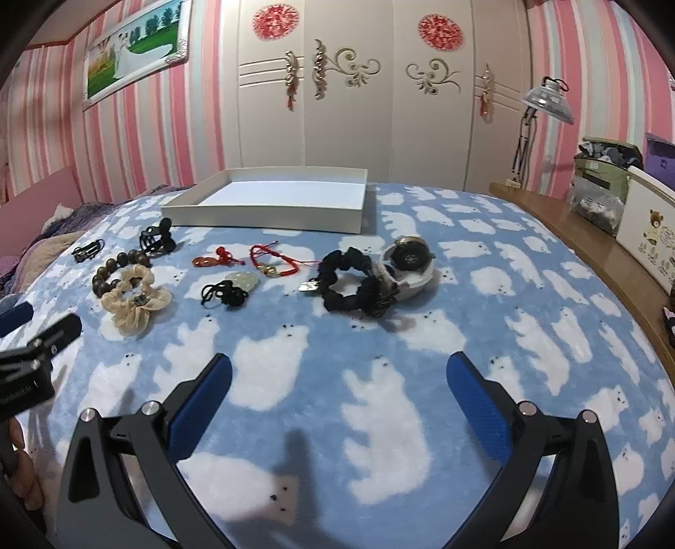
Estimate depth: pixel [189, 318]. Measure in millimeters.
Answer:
209
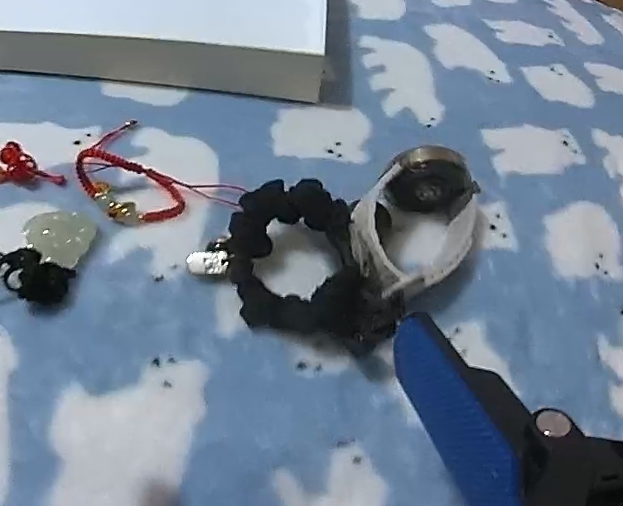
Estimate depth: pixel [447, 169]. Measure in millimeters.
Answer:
234
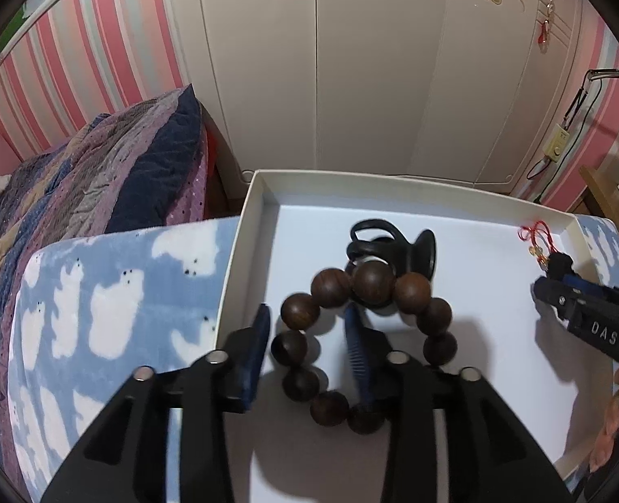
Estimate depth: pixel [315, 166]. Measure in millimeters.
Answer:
981
